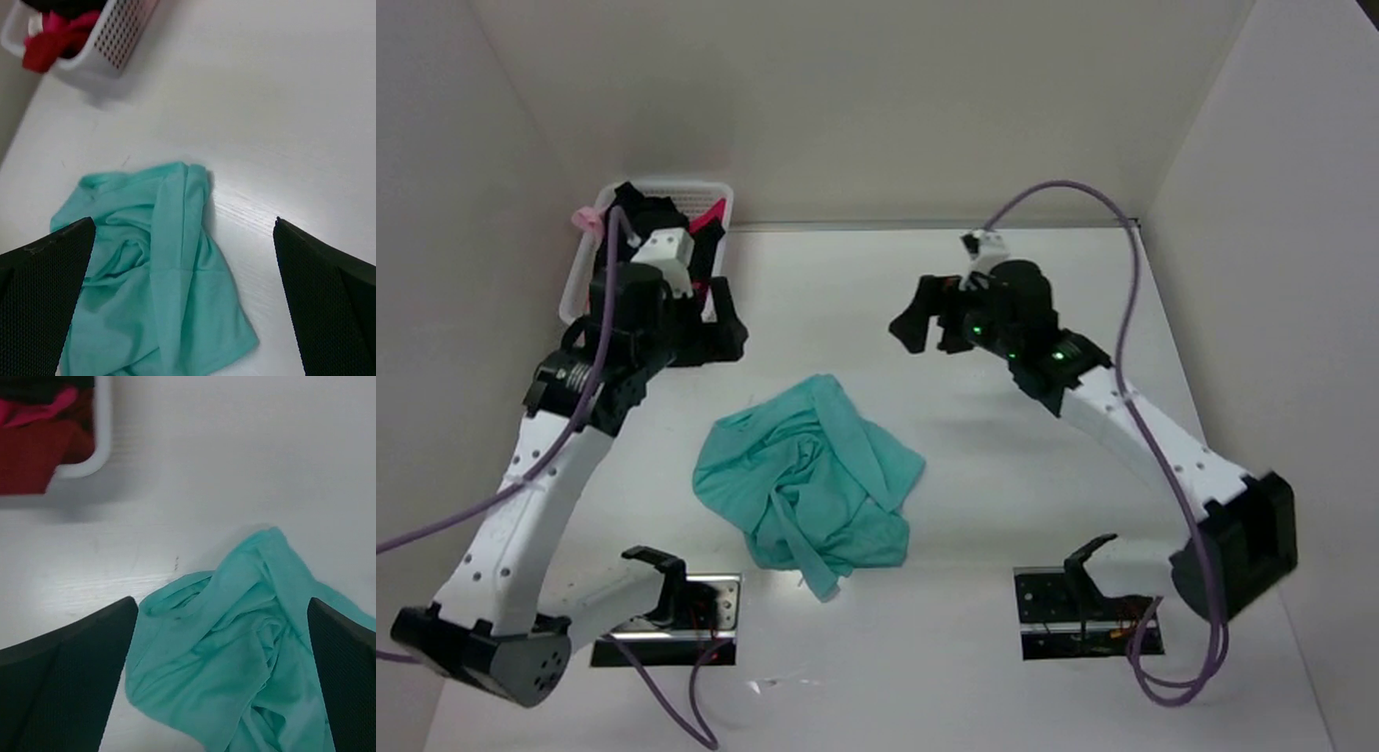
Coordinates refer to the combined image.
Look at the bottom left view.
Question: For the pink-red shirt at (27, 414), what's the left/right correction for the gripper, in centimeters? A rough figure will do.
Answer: 20 cm to the left

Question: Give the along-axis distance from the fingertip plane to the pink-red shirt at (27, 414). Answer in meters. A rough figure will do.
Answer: 0.22 m

